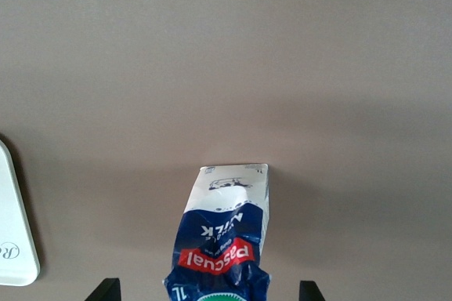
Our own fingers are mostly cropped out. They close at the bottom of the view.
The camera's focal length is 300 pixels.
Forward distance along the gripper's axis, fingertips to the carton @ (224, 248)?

33 millimeters

